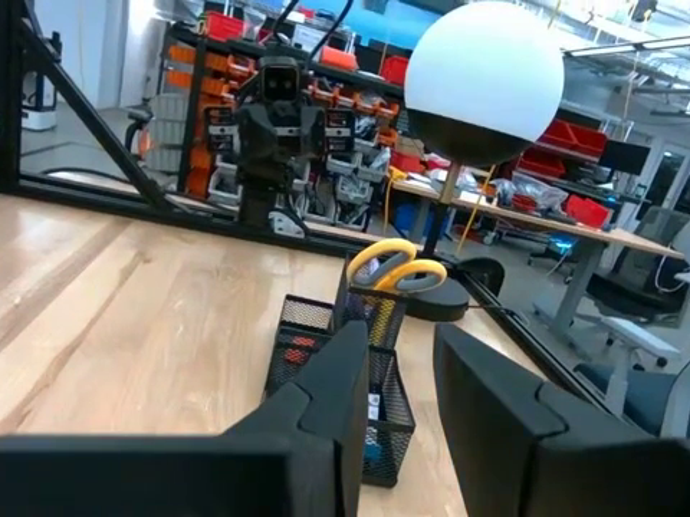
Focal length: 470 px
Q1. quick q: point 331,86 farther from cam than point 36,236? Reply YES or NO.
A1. YES

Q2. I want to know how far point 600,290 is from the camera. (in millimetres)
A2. Approx. 3029 millimeters

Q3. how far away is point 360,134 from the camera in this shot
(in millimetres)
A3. Approx. 2214 millimeters

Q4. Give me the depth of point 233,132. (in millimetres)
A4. Approx. 564 millimeters

